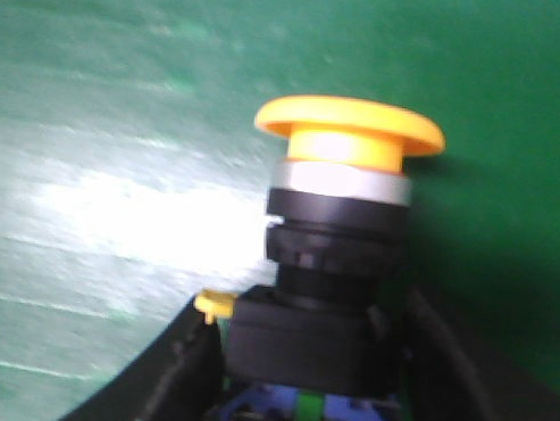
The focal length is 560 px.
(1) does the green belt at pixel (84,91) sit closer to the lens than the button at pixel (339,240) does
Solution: No.
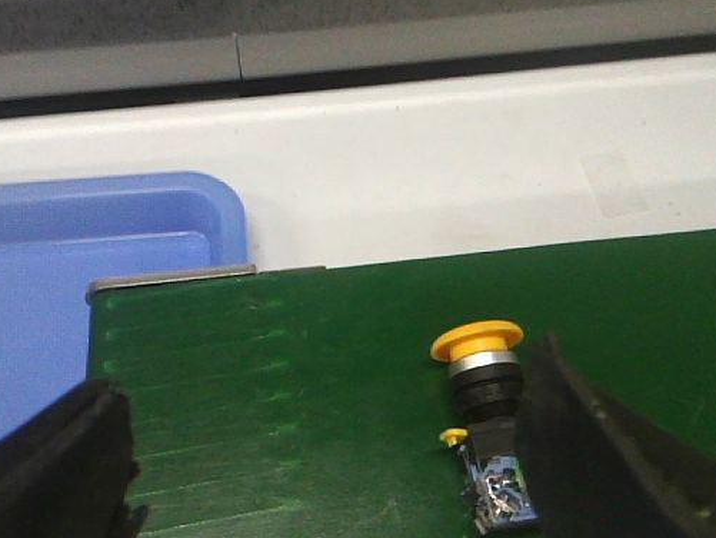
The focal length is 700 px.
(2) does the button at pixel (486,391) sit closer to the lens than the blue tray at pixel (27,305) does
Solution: Yes.
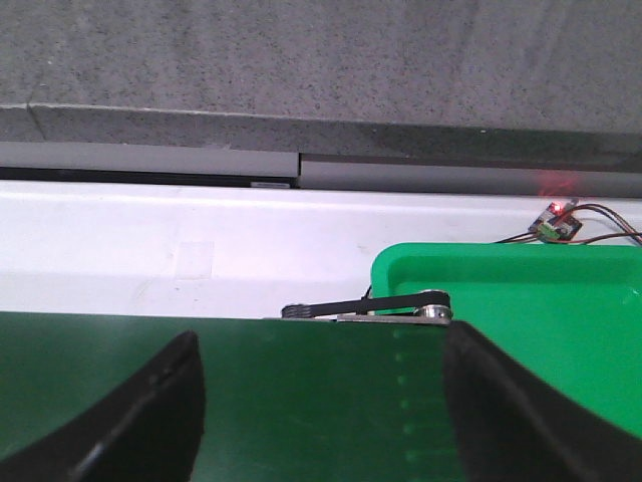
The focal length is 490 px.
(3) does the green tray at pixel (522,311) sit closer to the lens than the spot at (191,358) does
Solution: No.
